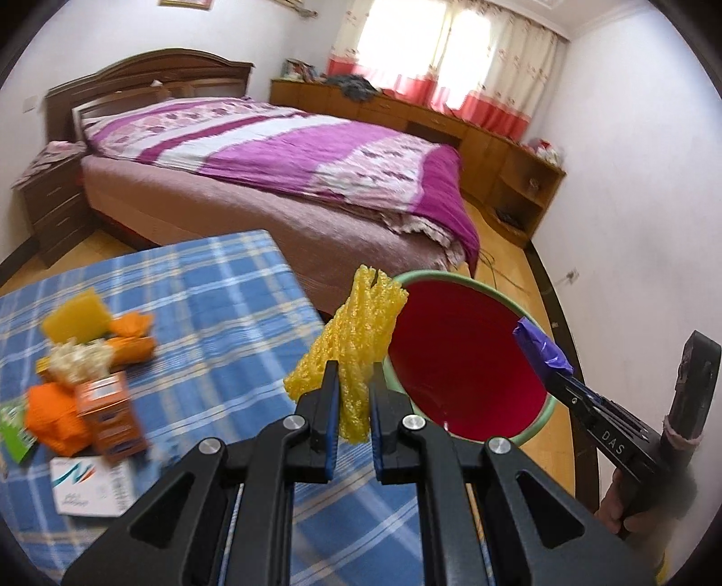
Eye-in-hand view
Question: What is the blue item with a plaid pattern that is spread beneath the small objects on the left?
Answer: A checked tablecloth

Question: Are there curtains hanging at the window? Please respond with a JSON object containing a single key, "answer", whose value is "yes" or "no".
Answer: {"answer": "yes"}

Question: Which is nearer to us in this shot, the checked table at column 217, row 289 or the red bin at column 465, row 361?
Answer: The checked table

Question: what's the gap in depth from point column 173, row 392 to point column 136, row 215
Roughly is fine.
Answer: Roughly 65cm

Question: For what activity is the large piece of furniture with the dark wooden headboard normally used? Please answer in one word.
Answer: Sleeping

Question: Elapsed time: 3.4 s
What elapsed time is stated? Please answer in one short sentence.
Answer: The stated elapsed time is 3.4 seconds.

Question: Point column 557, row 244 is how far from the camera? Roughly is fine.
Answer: Roughly 156cm

